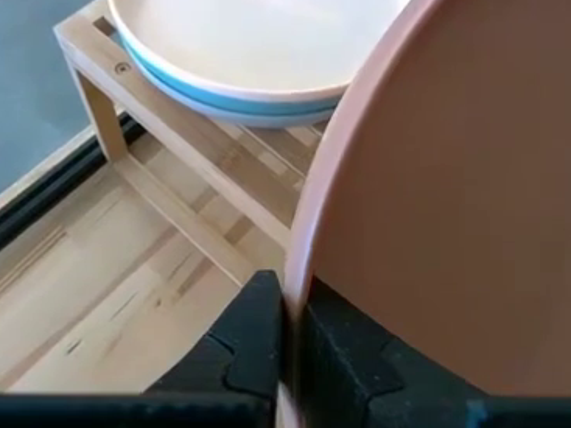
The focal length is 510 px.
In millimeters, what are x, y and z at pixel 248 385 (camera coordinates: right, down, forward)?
(-5, 20, 60)

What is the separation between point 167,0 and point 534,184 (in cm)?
23.7

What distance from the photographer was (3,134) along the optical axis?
141.0 centimetres

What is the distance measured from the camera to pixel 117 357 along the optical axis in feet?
1.253

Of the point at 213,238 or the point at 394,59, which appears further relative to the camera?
the point at 213,238

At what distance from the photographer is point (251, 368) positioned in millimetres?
64

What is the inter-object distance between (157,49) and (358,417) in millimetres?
245

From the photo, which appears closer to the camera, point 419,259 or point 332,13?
point 419,259

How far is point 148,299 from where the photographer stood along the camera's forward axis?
0.404m

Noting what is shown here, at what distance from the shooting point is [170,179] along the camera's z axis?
452mm

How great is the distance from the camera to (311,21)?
0.292 m

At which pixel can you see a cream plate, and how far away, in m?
[257, 2], 0.297 m

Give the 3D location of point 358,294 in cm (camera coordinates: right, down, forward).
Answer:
(1.6, 1.8, 11.3)

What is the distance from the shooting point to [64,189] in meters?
0.431

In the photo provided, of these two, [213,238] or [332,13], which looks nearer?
[332,13]

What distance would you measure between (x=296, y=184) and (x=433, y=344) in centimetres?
15.4

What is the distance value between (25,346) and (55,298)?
0.139 ft

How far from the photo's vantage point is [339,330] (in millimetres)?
78
